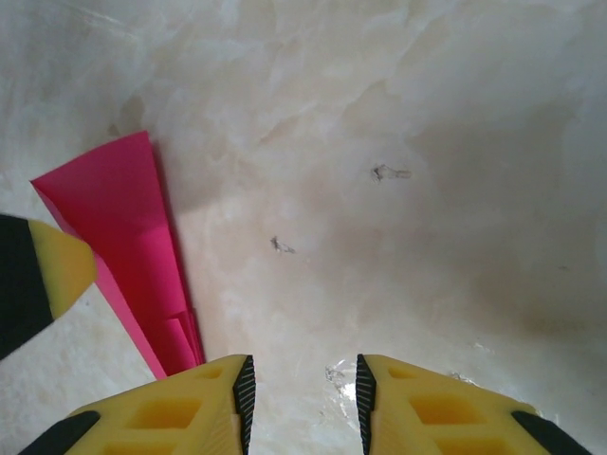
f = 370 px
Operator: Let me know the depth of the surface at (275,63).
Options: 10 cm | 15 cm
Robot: 15 cm
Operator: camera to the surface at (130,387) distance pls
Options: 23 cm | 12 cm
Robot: 23 cm
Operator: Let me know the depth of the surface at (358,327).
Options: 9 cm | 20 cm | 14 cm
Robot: 14 cm
